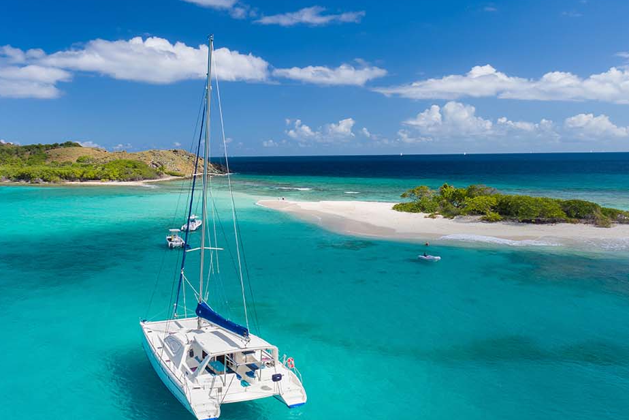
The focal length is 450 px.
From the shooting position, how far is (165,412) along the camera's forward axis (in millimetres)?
19241

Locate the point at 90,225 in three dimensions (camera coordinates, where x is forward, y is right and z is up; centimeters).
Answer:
(6564, -3158, -218)

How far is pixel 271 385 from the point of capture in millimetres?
18005

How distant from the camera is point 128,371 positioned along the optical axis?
74.8 feet

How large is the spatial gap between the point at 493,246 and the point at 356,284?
810 inches

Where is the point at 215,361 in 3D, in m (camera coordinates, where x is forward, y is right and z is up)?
(18.71, -4.06, -6.19)

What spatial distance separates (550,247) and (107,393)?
44821 millimetres

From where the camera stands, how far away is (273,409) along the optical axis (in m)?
19.7

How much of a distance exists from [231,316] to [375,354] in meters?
10.5

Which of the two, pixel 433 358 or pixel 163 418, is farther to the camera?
pixel 433 358

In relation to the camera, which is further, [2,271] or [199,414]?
[2,271]

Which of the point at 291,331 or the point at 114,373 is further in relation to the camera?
the point at 291,331

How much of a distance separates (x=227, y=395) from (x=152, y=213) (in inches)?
2594

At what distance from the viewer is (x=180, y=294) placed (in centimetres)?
3610

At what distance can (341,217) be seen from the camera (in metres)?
71.3

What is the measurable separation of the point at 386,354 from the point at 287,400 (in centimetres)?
889

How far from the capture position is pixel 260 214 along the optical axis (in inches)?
3016

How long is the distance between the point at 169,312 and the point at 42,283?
1383cm

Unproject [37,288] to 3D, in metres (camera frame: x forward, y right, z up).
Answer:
(35.98, -21.41, -6.10)

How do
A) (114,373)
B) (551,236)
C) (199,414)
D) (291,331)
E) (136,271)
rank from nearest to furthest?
(199,414) → (114,373) → (291,331) → (136,271) → (551,236)

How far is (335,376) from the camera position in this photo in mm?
22367

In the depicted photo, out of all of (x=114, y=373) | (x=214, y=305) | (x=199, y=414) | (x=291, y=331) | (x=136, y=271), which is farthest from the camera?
(x=136, y=271)

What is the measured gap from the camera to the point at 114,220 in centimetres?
7036
